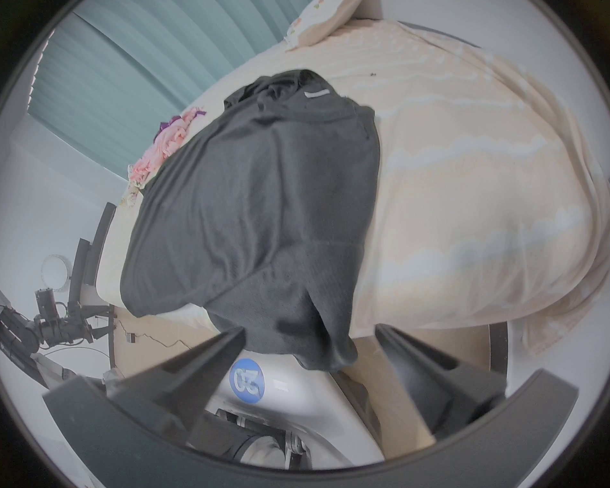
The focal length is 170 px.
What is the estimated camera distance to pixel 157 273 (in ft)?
0.693

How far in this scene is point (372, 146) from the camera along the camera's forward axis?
0.392 feet

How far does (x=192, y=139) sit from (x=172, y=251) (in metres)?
0.318

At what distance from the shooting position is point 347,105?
0.463ft

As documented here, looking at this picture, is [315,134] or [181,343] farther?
[181,343]

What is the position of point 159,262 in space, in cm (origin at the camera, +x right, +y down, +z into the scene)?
(-23.8, 2.9, 21.7)

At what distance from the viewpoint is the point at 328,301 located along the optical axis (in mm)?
99

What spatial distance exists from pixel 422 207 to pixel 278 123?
0.185 meters

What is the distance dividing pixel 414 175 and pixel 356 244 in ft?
0.226

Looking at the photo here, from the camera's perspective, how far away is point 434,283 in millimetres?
88

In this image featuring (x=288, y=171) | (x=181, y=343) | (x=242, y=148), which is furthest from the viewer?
(x=181, y=343)

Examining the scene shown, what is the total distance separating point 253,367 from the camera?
0.285 metres

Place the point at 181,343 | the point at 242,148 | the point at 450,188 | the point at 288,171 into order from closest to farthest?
the point at 450,188 → the point at 288,171 → the point at 242,148 → the point at 181,343

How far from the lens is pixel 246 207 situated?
0.148 meters

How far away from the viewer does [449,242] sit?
0.284ft

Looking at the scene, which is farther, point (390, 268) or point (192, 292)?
point (192, 292)

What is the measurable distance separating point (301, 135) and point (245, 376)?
1.403 feet

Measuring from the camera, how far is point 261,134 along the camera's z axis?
0.188m

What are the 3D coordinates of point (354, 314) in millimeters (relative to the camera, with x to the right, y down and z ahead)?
(35, 50, 109)

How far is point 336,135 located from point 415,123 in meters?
0.076

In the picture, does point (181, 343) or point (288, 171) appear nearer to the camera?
point (288, 171)

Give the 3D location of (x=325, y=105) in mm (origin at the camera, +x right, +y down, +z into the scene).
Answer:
(23, -158, 156)

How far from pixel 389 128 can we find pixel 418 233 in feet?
0.336
